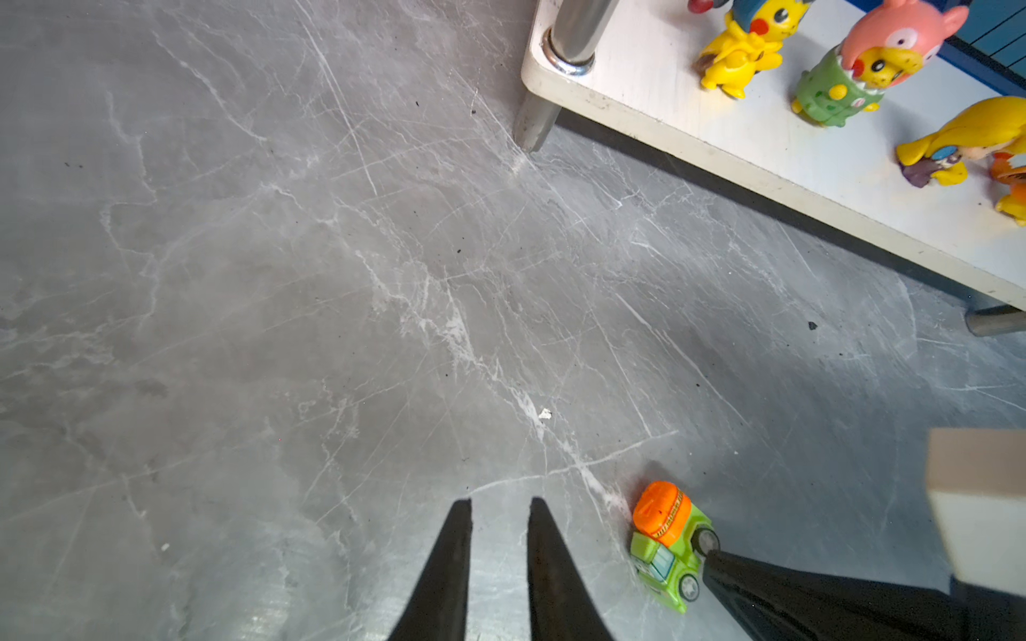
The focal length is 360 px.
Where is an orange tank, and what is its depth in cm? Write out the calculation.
Location: (661, 509)
Edges: (650, 537), (675, 486)
Span in the image = √((675 - 650)² + (537 - 486)²) = 57 px
Physical span ≈ 2.9 cm
Distance = focal length · physical span / span in the image = 360 · 2.9 / 57 = 18.3 cm
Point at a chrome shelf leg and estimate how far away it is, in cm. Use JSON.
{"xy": [536, 124], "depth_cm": 23.2}
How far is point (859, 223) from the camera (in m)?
0.235
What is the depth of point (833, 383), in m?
0.276
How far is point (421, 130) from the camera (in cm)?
23.4
